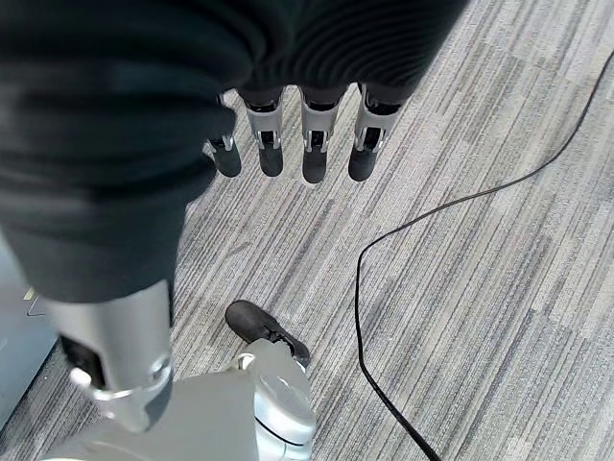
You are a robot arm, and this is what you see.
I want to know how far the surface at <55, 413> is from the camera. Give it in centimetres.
57.8 cm
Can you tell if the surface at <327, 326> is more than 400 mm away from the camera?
yep
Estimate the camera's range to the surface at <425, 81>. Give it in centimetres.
64.3 cm
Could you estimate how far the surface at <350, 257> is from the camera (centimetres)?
60.5 cm
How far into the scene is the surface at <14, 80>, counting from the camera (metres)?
0.039 m
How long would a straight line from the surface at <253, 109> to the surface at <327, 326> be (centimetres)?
50.8 cm
